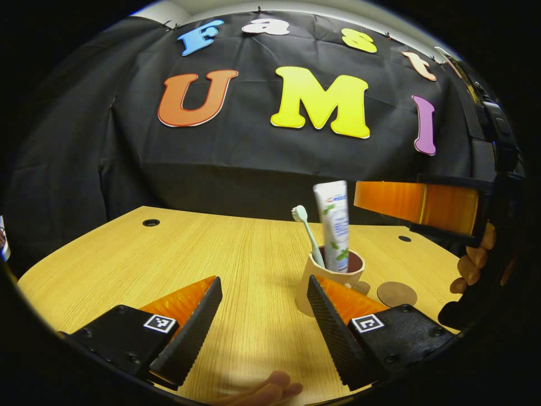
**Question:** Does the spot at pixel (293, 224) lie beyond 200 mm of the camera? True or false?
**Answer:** True

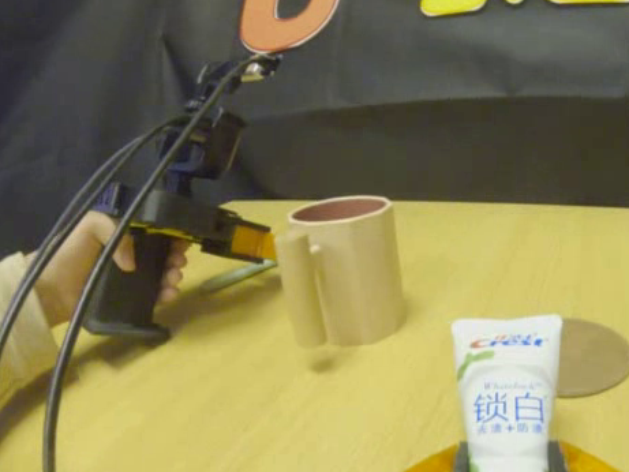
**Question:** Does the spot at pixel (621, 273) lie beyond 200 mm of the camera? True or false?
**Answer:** True

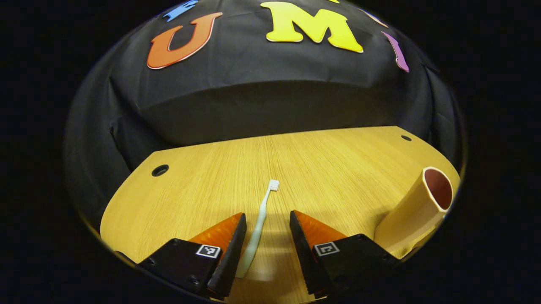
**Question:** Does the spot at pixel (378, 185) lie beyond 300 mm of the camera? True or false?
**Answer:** False

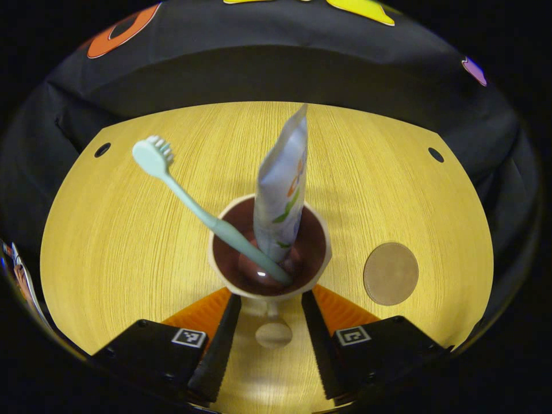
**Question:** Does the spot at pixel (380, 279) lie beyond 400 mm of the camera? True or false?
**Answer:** False

